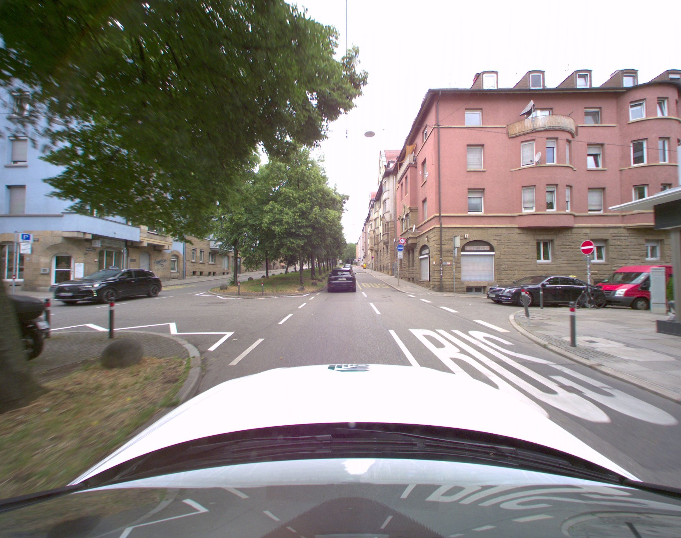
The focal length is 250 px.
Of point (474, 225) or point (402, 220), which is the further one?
point (402, 220)

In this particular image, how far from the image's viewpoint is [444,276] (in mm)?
18323

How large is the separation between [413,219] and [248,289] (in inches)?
599

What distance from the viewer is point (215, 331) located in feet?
21.1

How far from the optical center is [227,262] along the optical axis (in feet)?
131

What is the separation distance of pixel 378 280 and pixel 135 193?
2658 cm

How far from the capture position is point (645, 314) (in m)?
8.29

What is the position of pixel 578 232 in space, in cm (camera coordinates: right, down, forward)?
(1679, -247, 1831)

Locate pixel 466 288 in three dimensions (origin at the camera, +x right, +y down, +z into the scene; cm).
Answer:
(866, 147, 1824)

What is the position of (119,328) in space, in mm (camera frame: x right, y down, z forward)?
(-5947, 1585, 6724)

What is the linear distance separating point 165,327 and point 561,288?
1532 centimetres

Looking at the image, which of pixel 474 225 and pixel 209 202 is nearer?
pixel 209 202

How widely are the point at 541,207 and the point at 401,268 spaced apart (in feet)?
49.0

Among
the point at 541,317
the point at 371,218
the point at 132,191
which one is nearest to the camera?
the point at 132,191

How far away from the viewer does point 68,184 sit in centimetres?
391

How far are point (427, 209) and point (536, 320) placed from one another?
14361 millimetres

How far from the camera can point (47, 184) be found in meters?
3.75

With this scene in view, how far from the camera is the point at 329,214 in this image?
691 inches

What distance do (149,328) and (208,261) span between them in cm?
3047

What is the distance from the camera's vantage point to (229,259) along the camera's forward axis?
4031 cm

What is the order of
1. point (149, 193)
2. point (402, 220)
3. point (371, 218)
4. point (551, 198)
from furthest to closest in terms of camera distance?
point (371, 218)
point (402, 220)
point (551, 198)
point (149, 193)

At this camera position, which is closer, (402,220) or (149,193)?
(149,193)

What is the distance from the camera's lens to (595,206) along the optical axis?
18687 millimetres
